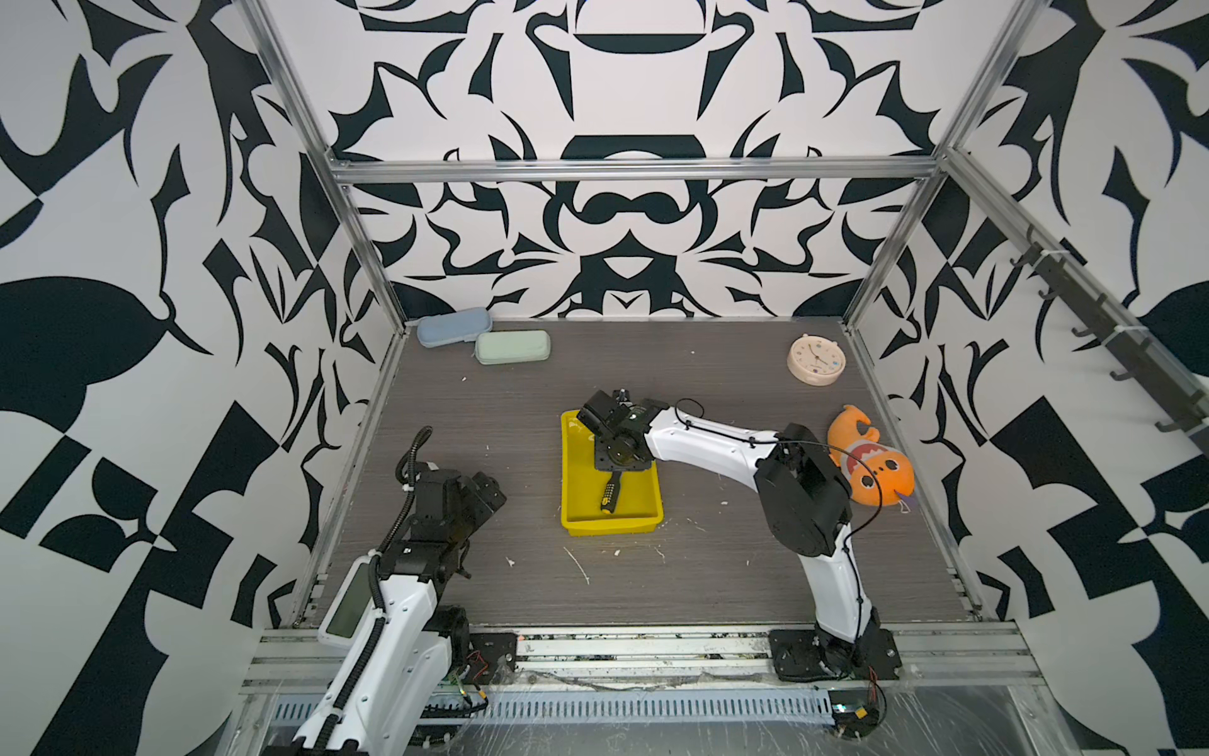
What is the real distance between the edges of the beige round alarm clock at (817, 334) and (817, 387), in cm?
14.0
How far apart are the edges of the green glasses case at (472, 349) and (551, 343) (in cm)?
19.1
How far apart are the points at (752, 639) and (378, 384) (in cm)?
98.2
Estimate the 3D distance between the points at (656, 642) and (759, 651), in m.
0.165
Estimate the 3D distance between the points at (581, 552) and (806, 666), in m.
0.400
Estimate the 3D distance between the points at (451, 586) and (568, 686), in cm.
27.2
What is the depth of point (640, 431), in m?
0.661
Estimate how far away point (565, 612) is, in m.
0.806
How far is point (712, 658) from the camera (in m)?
0.764
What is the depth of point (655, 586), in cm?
82.5
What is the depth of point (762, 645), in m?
0.769
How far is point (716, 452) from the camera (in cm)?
58.9
